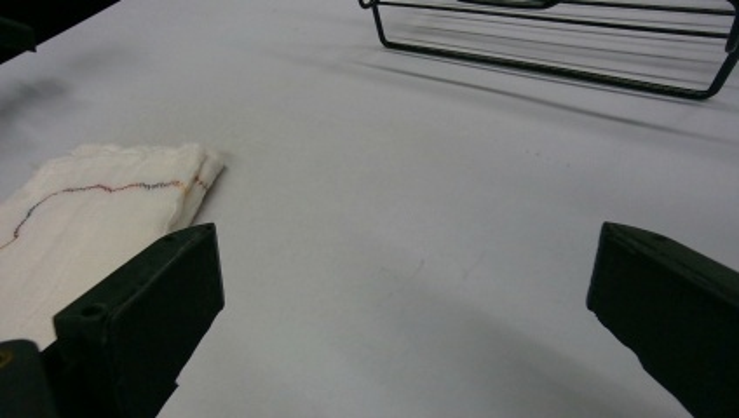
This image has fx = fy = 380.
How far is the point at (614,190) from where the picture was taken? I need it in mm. 161 mm
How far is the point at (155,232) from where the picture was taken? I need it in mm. 186 mm
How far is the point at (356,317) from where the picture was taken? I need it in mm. 152 mm
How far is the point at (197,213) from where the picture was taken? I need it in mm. 214 mm
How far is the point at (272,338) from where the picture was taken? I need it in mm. 155 mm
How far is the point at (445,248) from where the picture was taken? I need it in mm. 163 mm
